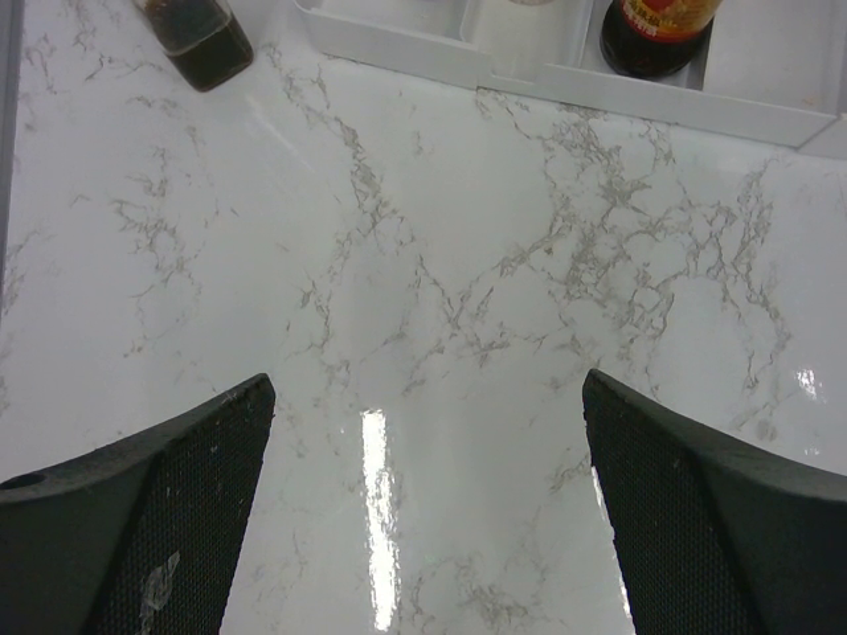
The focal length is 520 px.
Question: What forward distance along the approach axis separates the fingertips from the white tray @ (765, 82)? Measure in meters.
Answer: Approx. 0.274 meters

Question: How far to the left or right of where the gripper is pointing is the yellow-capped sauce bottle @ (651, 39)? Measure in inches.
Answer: Right: 5.5 inches

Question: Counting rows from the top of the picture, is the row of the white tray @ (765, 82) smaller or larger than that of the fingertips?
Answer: Smaller

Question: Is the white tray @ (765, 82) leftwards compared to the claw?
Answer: Nope

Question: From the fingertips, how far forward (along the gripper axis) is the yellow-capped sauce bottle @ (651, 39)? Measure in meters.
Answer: Approx. 0.258 meters

